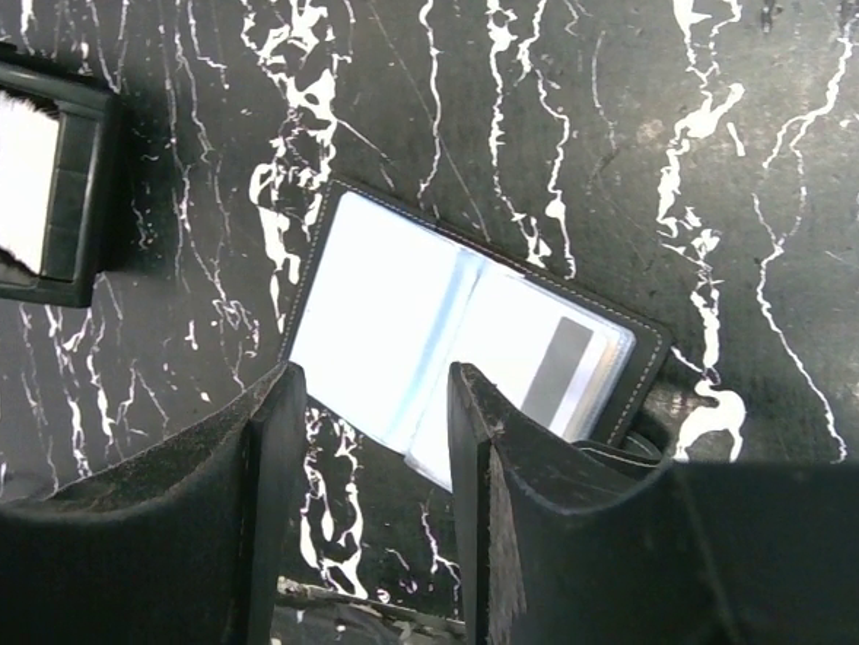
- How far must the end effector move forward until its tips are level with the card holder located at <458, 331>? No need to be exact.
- The card holder located at <458, 331>: 7 centimetres.
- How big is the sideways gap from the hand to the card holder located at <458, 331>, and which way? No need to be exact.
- About 3 centimetres right.
